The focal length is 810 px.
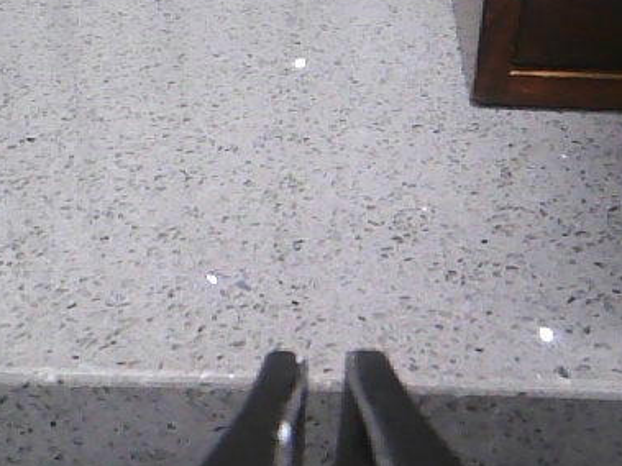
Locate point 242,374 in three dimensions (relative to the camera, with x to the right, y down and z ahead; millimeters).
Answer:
(-16, 33, 192)

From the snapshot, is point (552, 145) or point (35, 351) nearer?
point (35, 351)

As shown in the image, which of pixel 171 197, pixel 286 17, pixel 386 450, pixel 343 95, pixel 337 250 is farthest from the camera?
pixel 286 17

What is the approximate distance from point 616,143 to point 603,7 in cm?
4.5

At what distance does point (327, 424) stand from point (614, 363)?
6.9 centimetres

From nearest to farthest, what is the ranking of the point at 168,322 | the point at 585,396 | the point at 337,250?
1. the point at 585,396
2. the point at 168,322
3. the point at 337,250

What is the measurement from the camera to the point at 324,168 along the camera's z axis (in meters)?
0.257

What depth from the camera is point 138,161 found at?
262 millimetres

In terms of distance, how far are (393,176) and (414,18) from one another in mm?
125

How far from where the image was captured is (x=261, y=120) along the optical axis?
0.924 feet

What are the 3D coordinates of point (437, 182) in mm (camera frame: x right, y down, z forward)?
(39, -16, 250)

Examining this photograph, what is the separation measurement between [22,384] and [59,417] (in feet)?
0.041

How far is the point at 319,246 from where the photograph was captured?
0.745 feet

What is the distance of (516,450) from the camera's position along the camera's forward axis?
19.5 centimetres

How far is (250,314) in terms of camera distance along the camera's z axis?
0.678ft

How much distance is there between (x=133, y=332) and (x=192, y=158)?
0.078 m

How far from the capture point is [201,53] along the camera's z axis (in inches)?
12.80

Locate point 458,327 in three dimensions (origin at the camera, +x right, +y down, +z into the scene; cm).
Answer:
(3.7, 2.3, 20.2)

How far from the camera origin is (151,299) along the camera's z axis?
212 mm

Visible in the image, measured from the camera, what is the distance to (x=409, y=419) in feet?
0.306

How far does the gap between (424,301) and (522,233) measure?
0.041m

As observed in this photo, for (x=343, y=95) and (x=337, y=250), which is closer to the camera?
(x=337, y=250)

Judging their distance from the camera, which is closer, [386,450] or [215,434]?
[386,450]
